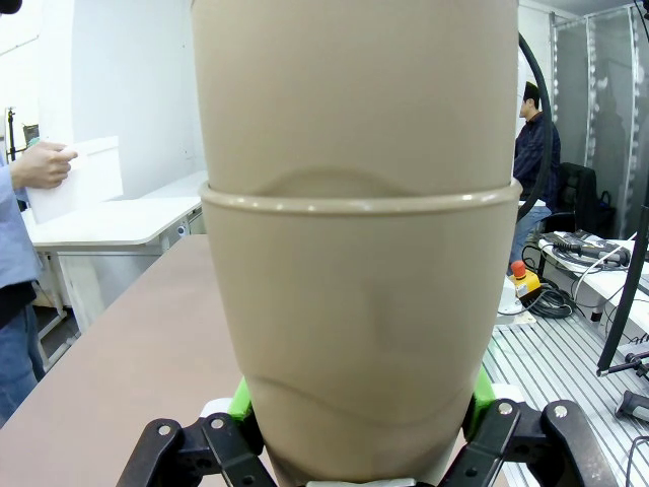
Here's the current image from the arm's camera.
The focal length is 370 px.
The spot at (147, 153) farther than the spot at (577, 415) by?

around 2.29 m

Tell me the distance from the viewpoint to the spot at (168, 316).

around 0.60 m

How far away does the spot at (581, 187) sit from the point where this was shot?

around 2.33 m

Of the spot at (144, 150) and the spot at (510, 358), is the latter farther from the camera? Reply YES or NO.

NO

Is the separation between the spot at (45, 88) and the camera under 0.6 m? Reply YES or NO.

NO

